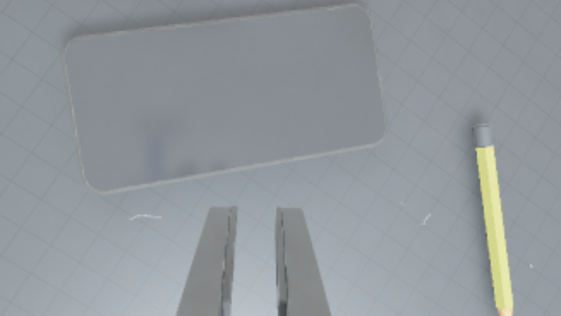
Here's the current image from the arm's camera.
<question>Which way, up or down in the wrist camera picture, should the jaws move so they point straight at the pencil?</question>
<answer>Down.</answer>
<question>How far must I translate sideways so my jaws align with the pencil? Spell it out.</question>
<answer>Right by twelve centimetres.</answer>
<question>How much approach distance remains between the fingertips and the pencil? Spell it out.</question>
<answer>Nine centimetres.</answer>
